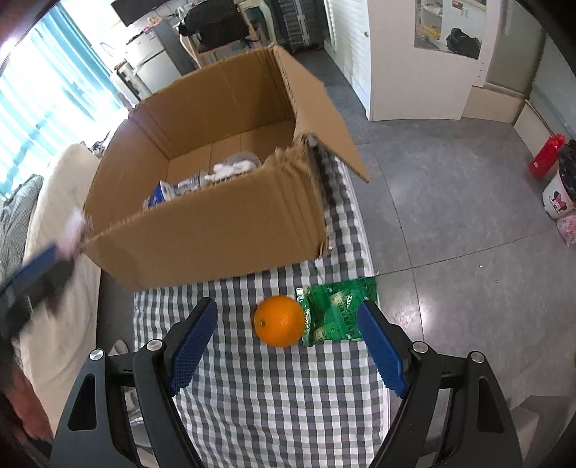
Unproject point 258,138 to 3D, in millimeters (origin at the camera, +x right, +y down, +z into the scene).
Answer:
(-45, -168, 325)

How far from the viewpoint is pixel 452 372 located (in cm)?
5.3

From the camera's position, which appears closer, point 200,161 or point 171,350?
point 171,350

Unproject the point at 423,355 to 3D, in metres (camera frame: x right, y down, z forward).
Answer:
(0.051, 0.042, 0.063)

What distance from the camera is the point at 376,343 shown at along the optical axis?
0.09m

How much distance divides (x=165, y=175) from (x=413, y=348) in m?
0.42

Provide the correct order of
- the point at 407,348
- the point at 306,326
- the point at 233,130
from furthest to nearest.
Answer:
the point at 233,130
the point at 306,326
the point at 407,348

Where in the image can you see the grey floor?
[450,216]

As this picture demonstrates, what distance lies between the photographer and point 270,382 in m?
0.23

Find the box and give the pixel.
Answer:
(202, 234)

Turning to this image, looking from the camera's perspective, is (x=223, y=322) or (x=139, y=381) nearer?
(x=139, y=381)

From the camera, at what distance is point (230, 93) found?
0.902 ft

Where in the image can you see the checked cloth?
(274,396)

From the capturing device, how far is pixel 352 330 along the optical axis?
215 mm

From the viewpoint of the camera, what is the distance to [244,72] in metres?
0.25

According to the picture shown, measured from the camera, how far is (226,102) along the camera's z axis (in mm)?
287

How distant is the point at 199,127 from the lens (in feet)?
1.04

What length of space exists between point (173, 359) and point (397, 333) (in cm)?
8.9

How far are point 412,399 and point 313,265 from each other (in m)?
0.21

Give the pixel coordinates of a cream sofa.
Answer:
(66, 336)

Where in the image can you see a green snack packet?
[337,310]

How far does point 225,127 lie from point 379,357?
37.5 cm

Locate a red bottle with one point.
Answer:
[545, 157]
